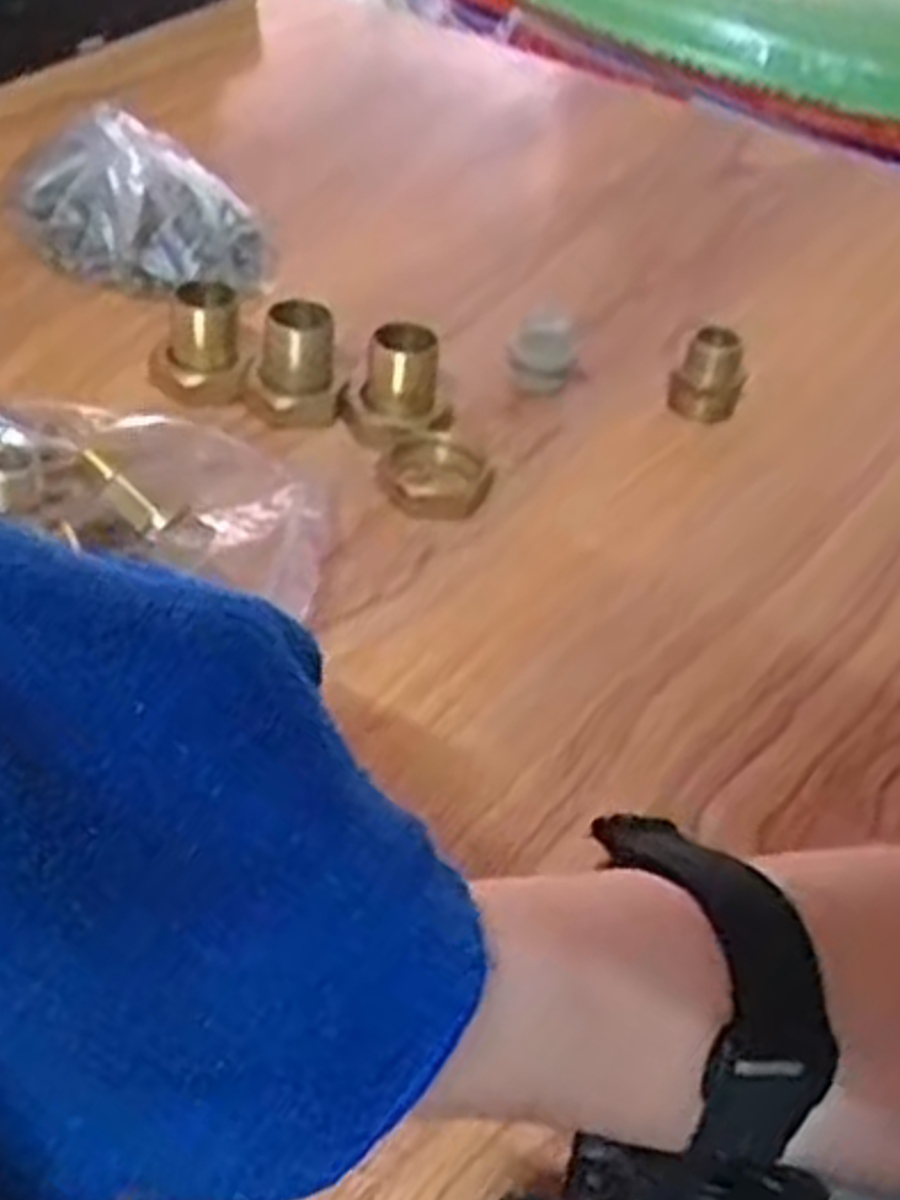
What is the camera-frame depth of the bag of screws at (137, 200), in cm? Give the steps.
Edges: (29, 154), (260, 291)
Real span across the view ≈ 10.8 cm
Span in the image = sqrt((260 - 29)^2 + (291 - 154)^2) = 269 px
Focal length ≈ 1470 px
Depth = focal length * real span / span in the image = 1470 * 10.8 / 269 = 59.0 cm
